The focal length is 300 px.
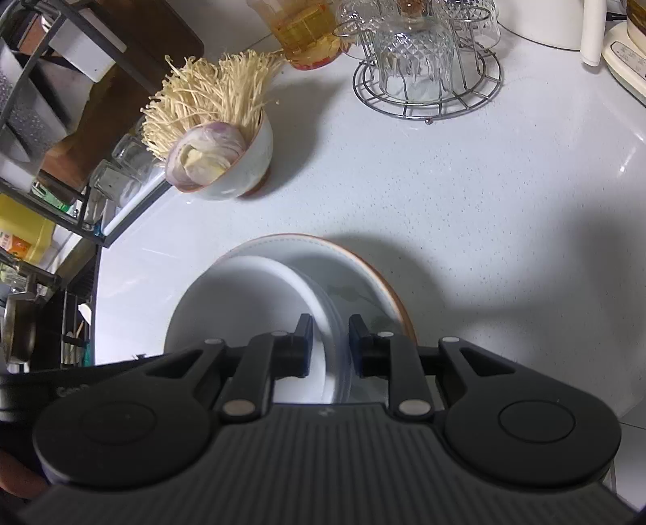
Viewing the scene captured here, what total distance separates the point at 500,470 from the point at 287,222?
0.839ft

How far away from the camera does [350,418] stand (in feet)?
0.174

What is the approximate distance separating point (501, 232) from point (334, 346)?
0.507ft

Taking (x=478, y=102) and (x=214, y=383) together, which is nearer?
(x=214, y=383)

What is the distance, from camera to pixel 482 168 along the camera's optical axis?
21.3 centimetres

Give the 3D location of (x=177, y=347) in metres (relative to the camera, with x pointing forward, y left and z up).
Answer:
(0.155, 0.089, -0.058)

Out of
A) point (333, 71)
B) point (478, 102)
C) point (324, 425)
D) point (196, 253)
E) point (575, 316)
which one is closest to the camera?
point (324, 425)

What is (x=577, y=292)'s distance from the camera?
15.1 centimetres

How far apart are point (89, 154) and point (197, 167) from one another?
32.8cm

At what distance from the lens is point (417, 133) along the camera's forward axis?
251 millimetres

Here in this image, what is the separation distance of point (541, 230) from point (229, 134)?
0.253 m

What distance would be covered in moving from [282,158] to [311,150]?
34 millimetres

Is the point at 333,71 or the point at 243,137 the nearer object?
the point at 243,137

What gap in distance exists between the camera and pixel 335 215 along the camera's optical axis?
0.832 feet

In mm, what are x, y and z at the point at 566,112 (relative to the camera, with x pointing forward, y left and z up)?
(193, -227, 132)

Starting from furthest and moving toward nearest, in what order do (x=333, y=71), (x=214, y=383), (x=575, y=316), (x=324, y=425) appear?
(x=333, y=71), (x=575, y=316), (x=214, y=383), (x=324, y=425)

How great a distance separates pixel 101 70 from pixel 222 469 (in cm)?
39.3

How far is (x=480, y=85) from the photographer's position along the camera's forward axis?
0.240 m

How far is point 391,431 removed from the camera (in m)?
0.049

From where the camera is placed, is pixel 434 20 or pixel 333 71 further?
pixel 333 71

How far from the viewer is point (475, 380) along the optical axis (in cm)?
6.2

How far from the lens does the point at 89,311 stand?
0.478 m

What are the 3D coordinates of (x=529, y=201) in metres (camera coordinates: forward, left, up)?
(0.188, -0.153, 0.037)
